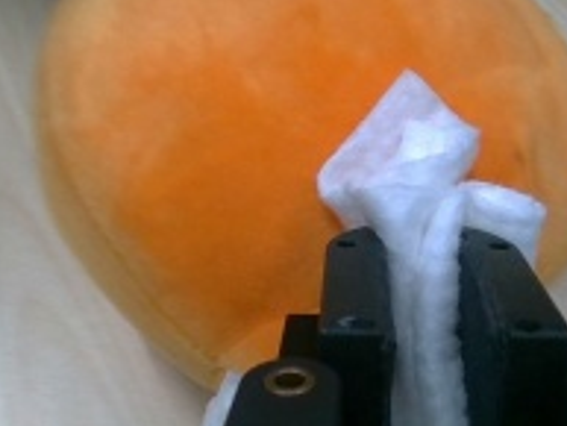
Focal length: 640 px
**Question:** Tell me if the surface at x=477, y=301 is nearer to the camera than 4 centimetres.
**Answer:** no

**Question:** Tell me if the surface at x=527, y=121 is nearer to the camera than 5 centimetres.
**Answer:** no

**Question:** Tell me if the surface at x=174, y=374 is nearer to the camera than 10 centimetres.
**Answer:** no

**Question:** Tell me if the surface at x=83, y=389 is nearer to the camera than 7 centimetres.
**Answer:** no

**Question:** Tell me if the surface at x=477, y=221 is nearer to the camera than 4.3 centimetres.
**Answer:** no

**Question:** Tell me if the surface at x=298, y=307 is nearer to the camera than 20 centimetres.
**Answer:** yes

